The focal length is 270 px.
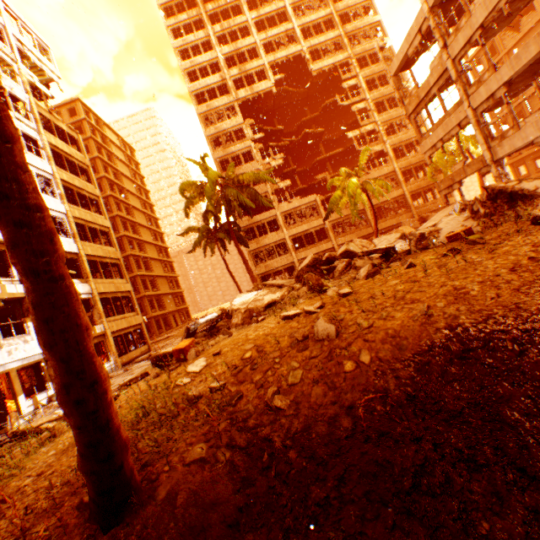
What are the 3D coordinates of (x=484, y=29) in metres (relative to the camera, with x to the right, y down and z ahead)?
(10.20, -11.44, 12.82)

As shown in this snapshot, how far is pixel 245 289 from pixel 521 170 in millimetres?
84920

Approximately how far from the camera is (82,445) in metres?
2.72

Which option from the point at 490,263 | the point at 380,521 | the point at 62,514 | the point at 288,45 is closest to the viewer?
the point at 380,521

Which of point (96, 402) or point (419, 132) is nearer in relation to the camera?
point (96, 402)

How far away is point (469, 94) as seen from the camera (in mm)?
14586

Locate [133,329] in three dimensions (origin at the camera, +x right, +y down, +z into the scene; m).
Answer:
(-11.32, 4.94, 22.42)

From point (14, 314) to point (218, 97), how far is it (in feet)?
100

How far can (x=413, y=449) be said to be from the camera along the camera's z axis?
2932mm

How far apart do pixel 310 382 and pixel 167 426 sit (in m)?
2.19

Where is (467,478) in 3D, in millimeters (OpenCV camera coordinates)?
(1893, 2006, 2594)

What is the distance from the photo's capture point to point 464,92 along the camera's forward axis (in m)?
14.7

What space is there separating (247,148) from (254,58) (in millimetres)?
11367

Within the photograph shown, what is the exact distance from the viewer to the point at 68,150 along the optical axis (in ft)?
73.1

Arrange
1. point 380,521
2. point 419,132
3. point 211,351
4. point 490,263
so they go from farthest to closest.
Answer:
1. point 419,132
2. point 211,351
3. point 490,263
4. point 380,521

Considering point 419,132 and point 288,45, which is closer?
point 419,132

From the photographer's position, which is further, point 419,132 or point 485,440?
point 419,132

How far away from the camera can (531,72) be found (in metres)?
12.9

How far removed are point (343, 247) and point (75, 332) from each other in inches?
386

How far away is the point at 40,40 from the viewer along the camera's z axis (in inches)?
960

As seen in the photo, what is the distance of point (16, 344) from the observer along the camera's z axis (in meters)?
12.8

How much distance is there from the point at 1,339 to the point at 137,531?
14.3 m

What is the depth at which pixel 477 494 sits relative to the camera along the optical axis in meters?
2.48
